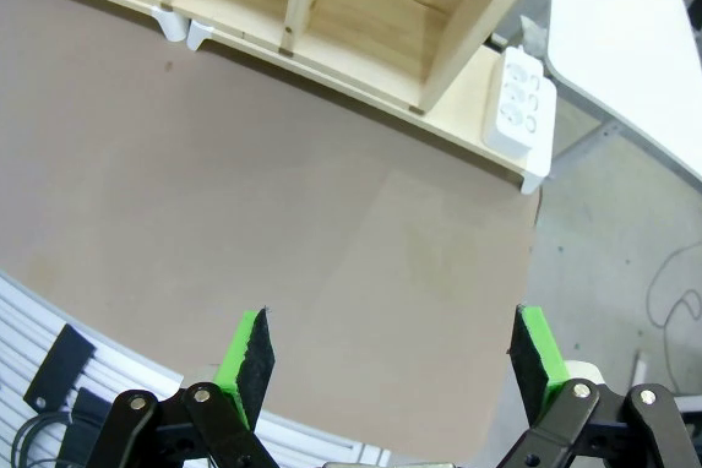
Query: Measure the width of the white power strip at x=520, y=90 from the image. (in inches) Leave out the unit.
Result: 3.1
